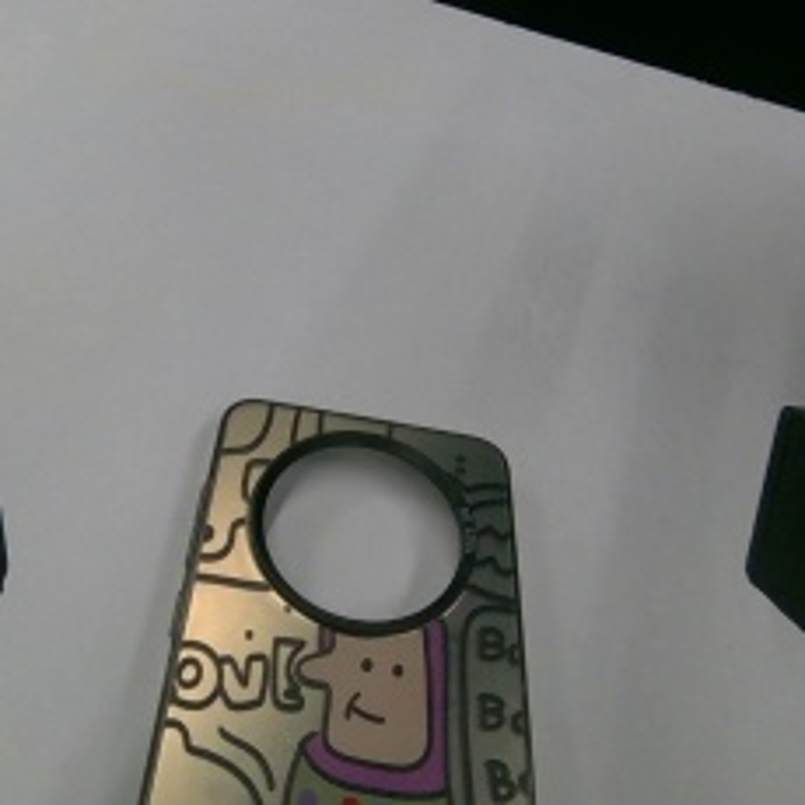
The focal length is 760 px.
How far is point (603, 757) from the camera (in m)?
0.173
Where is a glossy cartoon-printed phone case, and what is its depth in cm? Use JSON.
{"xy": [341, 726], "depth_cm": 15.8}
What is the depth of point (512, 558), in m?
0.189
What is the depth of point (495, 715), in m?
0.164
